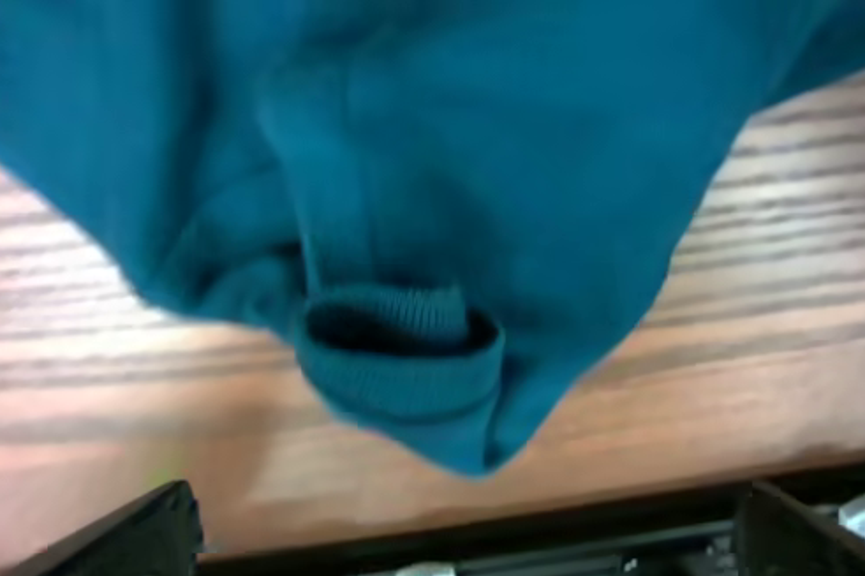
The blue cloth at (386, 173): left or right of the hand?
left
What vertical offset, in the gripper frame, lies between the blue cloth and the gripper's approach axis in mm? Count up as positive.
41
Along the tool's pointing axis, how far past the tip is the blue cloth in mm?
67
